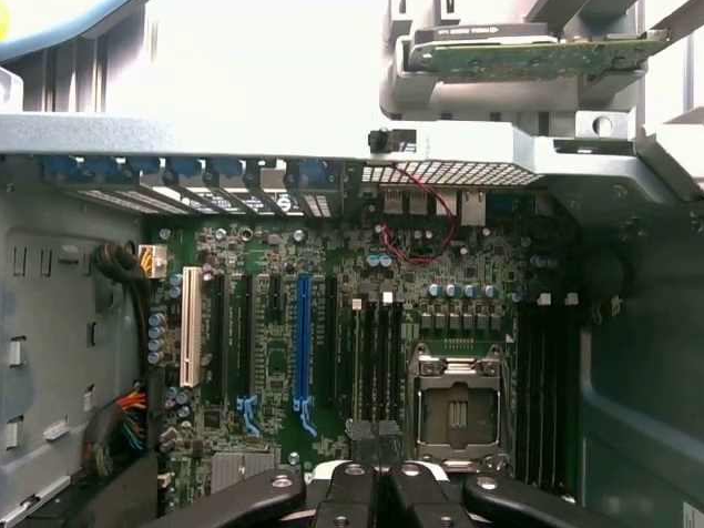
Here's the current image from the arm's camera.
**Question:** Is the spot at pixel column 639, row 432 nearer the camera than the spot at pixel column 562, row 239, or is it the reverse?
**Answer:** That's the spot at pixel column 639, row 432.

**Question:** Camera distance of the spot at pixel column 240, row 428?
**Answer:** I'd say 32.5 cm.

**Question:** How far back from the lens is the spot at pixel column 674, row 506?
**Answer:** Roughly 23.2 cm.

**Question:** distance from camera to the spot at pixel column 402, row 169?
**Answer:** About 22.4 cm from the camera.

